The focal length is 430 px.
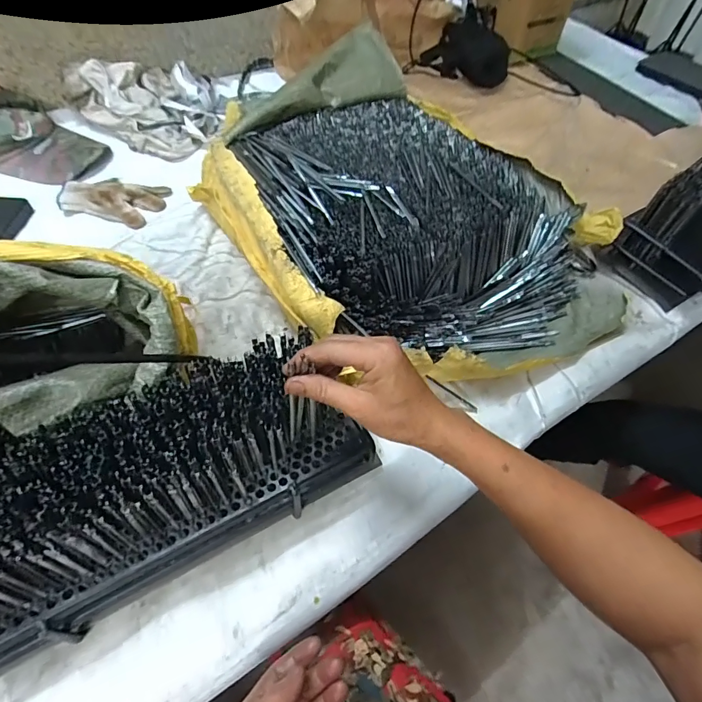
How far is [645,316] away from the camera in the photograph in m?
0.666

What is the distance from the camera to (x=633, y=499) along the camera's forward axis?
115.3 centimetres

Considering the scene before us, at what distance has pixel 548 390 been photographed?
0.562m

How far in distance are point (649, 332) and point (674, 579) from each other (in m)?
0.475

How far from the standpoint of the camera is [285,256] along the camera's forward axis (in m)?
0.511

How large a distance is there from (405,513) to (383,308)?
239mm

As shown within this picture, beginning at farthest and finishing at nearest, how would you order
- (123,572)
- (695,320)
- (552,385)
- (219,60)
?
1. (219,60)
2. (695,320)
3. (552,385)
4. (123,572)

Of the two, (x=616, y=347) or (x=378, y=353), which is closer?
(x=378, y=353)

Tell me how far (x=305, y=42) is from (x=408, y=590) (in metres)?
1.296

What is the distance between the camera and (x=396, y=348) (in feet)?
1.023

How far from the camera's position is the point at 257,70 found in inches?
42.47

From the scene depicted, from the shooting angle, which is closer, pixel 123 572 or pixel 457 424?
pixel 457 424

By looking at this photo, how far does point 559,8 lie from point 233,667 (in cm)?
154.4

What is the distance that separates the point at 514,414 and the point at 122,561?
449mm

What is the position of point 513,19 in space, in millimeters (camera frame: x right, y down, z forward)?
(424, -866, 1115)

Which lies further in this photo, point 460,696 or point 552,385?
point 460,696

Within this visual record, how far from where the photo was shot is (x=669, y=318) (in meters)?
0.663

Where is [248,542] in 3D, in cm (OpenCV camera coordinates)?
(-10.7, 20.0, 44.7)

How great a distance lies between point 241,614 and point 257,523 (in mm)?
82

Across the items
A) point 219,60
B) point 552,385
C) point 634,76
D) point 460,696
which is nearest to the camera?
point 552,385

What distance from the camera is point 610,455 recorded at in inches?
31.22

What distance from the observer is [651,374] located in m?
1.217

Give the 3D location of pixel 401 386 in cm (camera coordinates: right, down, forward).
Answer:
(3.7, 2.6, 31.1)
